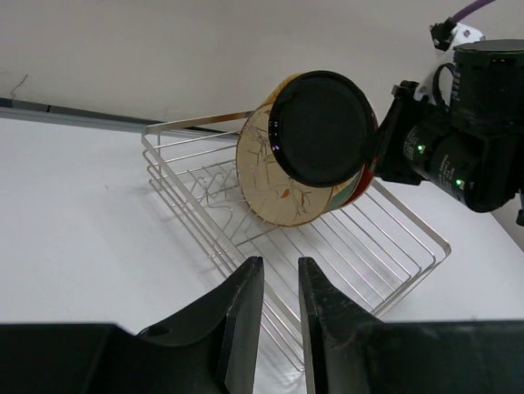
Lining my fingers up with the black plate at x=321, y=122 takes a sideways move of 4.4cm to the right.
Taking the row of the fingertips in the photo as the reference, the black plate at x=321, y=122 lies above it.
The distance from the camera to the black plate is 46.3cm.
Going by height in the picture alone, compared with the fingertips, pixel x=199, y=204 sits higher.
